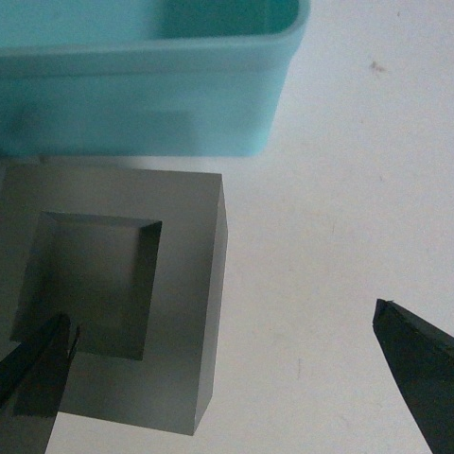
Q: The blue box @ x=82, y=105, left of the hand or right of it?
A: Left
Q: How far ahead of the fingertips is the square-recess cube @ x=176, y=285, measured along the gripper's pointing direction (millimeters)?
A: 28 mm
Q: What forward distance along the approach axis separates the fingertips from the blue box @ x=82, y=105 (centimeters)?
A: 10.7 cm
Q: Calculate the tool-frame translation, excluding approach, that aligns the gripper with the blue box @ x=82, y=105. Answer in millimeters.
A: 52 mm left, 33 mm up
